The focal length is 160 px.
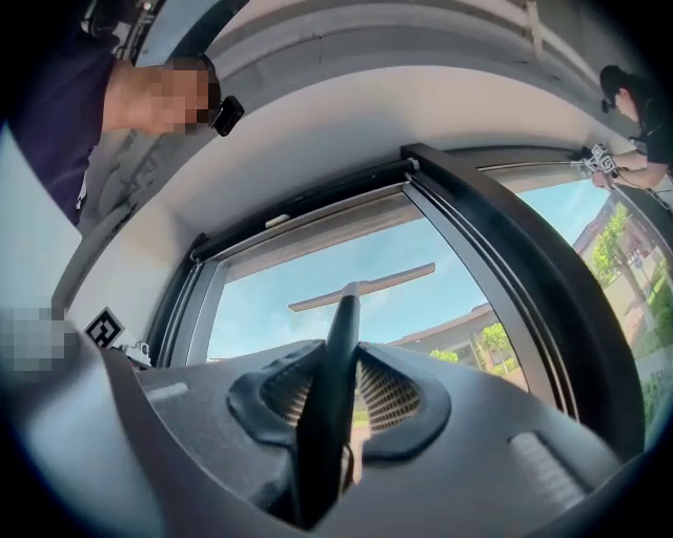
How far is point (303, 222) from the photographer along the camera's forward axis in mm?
472

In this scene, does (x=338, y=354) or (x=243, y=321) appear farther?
(x=243, y=321)

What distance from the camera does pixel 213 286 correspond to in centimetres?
49.1

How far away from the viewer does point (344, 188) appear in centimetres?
38.2

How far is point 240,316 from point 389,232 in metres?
0.485

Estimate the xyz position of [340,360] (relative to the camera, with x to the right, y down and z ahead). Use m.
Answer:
(0.001, 0.060, 0.098)

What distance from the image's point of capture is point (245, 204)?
1.609 ft

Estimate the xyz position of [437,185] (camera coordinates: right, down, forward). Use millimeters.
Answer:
(209, -179, 285)

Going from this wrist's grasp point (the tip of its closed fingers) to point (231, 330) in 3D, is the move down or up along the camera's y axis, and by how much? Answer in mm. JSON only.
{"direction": "down", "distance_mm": 127}

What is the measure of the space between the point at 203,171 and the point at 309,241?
42.2 centimetres

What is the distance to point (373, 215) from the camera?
43.2 cm

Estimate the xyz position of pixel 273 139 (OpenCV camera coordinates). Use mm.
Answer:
(-182, -366, 359)

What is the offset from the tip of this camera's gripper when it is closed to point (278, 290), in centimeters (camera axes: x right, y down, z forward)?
(-16.4, 0.5, 32.8)

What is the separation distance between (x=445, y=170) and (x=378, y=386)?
36.9cm

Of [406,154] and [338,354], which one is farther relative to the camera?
[406,154]

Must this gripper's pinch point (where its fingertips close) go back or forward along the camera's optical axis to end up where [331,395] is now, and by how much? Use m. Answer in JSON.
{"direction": "back", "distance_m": 0.024}

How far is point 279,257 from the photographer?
0.485 m

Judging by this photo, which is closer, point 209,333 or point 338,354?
point 338,354

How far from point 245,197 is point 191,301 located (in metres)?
0.383

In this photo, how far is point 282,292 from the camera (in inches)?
16.76

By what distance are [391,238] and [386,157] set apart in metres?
0.282

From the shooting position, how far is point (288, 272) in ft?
1.481

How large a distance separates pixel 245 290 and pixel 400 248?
473 millimetres

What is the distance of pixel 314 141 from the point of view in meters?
0.382

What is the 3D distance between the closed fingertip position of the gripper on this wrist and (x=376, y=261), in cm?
28.5
